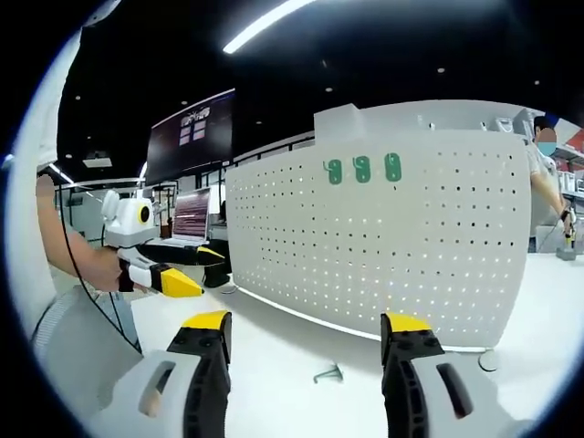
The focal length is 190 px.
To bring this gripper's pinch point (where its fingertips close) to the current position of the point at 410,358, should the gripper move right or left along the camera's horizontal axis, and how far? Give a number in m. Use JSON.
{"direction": "right", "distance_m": 0.028}

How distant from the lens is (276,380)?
22.1 cm

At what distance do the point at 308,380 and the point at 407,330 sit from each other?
243mm

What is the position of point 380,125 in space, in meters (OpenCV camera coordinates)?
(1.162, -1.485, 2.470)

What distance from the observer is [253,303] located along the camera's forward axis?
482mm

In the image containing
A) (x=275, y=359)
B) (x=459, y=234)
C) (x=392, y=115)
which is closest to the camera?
(x=459, y=234)

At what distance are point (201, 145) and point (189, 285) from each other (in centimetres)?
70.9

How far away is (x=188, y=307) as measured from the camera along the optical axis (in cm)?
42.6

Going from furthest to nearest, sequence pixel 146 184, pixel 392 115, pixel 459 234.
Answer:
pixel 392 115, pixel 146 184, pixel 459 234

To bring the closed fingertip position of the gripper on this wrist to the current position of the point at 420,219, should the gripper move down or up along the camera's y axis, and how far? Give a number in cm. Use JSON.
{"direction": "up", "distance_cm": 6.2}

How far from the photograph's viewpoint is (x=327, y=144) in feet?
1.088

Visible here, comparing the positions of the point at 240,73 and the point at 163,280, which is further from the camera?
the point at 240,73

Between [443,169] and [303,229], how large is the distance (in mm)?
280

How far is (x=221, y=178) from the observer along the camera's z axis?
5465mm

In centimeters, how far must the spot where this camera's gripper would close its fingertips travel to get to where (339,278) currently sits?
23.1

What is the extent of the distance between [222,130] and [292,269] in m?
0.602

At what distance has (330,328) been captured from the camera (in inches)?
14.24

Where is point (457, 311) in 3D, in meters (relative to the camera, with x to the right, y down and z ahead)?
(0.252, 0.143, 0.214)

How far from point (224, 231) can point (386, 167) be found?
2.861m

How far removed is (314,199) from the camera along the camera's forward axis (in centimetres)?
36.2

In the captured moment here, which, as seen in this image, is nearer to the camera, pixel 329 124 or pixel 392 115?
pixel 392 115

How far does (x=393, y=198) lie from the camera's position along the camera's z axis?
274 millimetres

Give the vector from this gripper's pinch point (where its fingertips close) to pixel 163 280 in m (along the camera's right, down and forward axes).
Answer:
(-0.157, 0.004, 0.030)

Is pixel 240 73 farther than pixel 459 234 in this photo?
Yes

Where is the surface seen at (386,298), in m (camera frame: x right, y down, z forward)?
(0.144, 0.129, 0.294)

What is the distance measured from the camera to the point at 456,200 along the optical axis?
21.3 centimetres

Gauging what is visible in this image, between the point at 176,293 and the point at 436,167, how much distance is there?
369mm
